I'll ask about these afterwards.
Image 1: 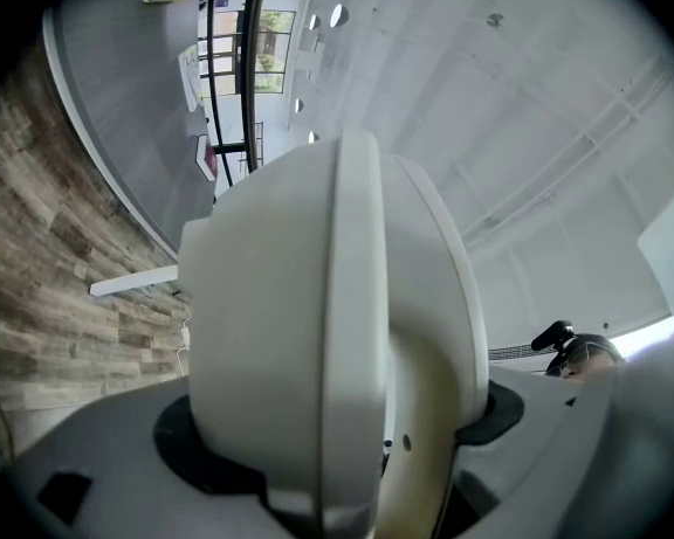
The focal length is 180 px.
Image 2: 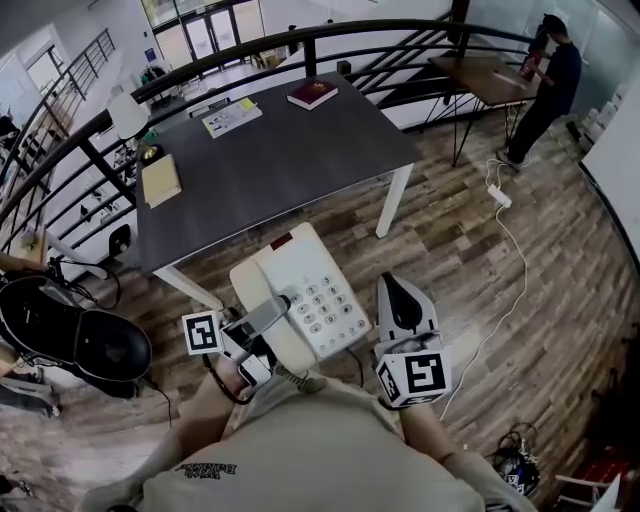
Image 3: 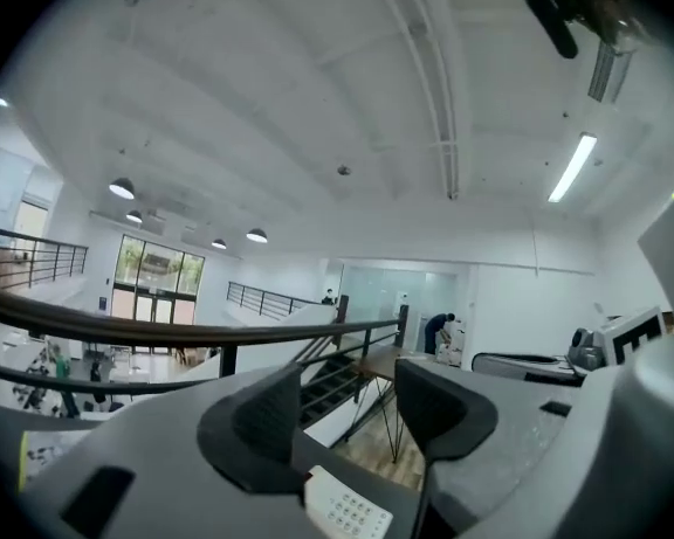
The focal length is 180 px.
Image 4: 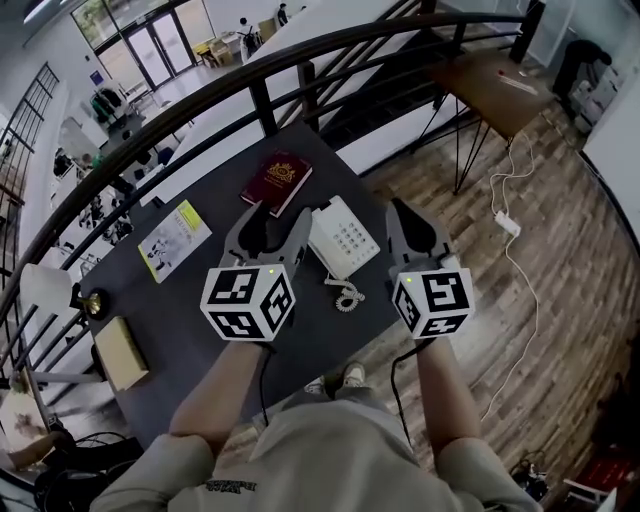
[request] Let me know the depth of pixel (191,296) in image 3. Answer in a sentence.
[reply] It's about 18.9 ft away.
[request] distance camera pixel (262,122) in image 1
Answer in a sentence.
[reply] It's about 18.8 ft away.
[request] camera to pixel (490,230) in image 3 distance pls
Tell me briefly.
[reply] Depth: 8.1 ft.
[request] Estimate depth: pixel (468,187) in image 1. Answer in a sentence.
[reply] The camera is 6.9 ft from pixel (468,187) in image 1.
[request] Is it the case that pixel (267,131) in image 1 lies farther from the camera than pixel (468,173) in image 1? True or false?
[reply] true
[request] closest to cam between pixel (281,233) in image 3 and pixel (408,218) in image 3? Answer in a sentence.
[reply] That's pixel (408,218) in image 3.
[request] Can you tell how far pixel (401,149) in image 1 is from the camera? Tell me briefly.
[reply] About 10.4 ft.
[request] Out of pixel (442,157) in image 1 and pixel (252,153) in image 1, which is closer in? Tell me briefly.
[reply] Pixel (252,153) in image 1.
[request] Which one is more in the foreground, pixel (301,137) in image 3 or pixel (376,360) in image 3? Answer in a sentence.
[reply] I'd say pixel (376,360) in image 3.
